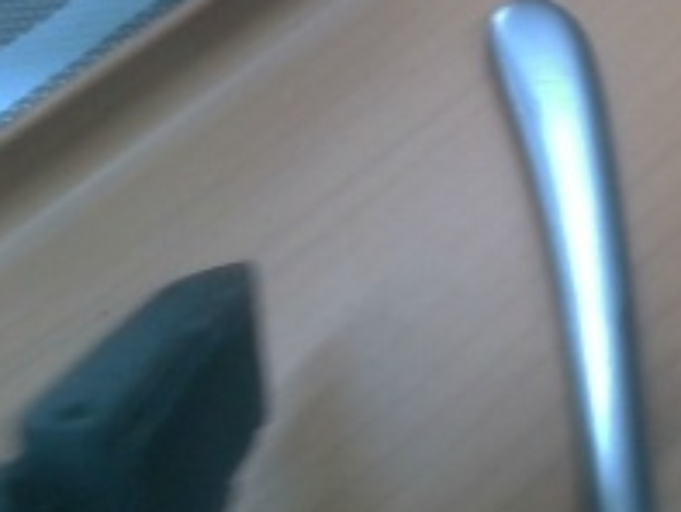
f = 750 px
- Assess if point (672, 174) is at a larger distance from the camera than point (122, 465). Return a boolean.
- True
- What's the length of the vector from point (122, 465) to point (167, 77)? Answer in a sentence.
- The direct distance between point (122, 465) and point (167, 77) works out to 0.089 m.
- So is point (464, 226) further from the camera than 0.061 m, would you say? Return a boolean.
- True
